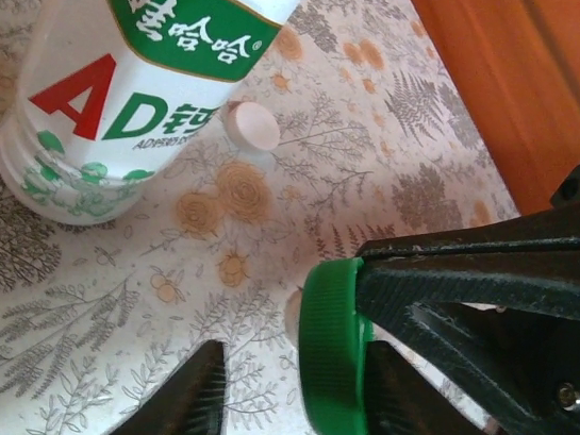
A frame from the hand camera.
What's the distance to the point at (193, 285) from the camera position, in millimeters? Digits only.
230
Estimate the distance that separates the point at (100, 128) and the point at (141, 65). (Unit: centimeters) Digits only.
3.2
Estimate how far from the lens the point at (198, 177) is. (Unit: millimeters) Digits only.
258
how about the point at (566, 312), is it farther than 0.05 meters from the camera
Yes
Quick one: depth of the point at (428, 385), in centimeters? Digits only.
6.9
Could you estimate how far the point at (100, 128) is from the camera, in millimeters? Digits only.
129
